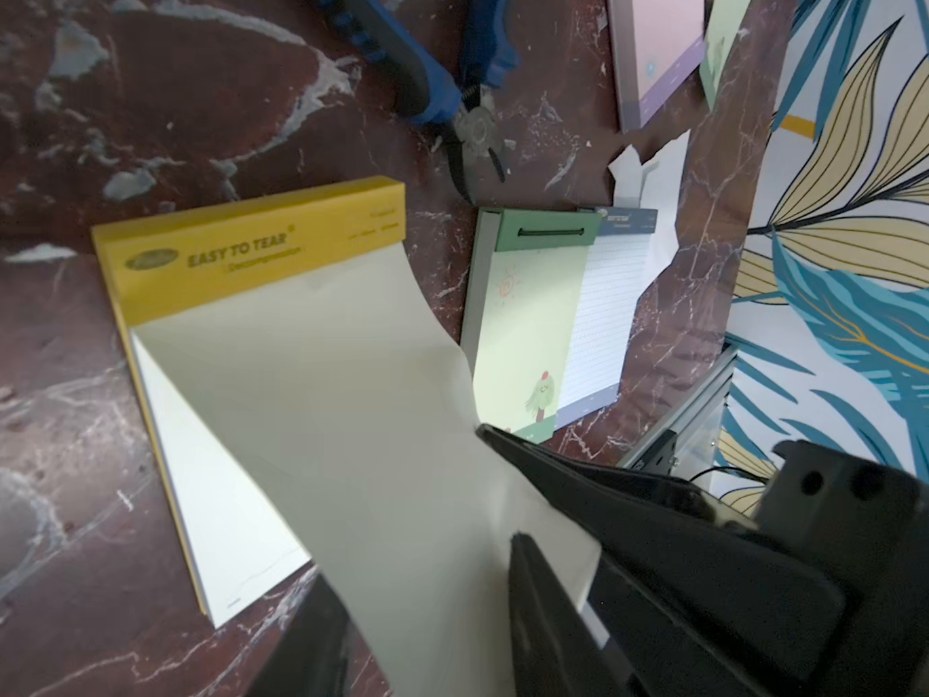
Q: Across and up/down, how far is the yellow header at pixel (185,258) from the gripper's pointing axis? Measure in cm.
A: Go 6.4 cm left and 4.2 cm up.
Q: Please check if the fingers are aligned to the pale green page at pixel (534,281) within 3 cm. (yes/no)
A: no
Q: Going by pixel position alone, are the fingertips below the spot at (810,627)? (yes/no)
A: No.
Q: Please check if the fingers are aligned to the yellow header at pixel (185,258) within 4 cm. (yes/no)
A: no
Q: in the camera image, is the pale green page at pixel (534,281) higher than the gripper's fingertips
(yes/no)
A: Yes.
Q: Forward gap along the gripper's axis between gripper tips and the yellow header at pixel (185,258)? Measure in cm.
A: Roughly 4.9 cm ahead of the tips.
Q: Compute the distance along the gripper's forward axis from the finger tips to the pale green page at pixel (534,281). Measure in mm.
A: 163 mm more.
